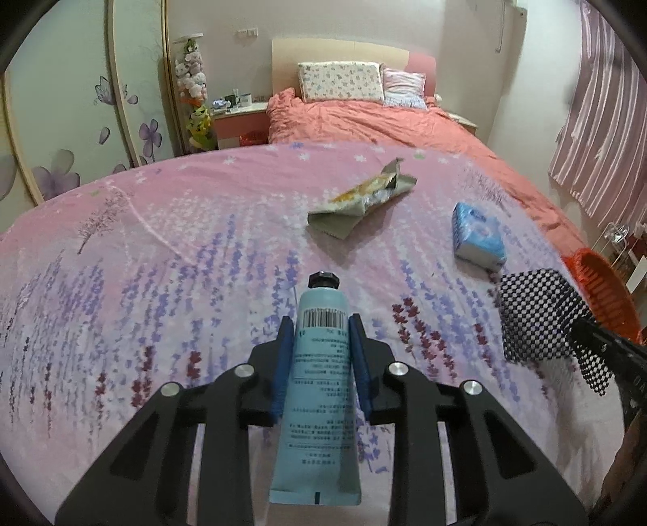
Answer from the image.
**Question:** Compare the depth of the spot at [259, 369] and the blue tissue pack; which is closer to the camera?
**Answer:** the spot at [259, 369]

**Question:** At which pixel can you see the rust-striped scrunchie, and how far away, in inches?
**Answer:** I can't tell, because I don't see any rust-striped scrunchie.

**Question:** Locate a blue tube with one point.
**Answer:** [319, 389]

**Question:** Find the distance between the crumpled snack wrapper and the camera. A rough figure will do.
**Answer:** 8in

**Question:** Can you tell how far the spot at [178, 231] is from the camera? A rough figure will do.
**Answer:** 8in

**Question:** which is deeper the spot at [228, 382] or the spot at [233, 102]
**Answer:** the spot at [233, 102]

**Question:** From the viewpoint of this shot, is the bed near [161, 251] under 4in away? Write 1 for yes and 0 for no.
**Answer:** 0

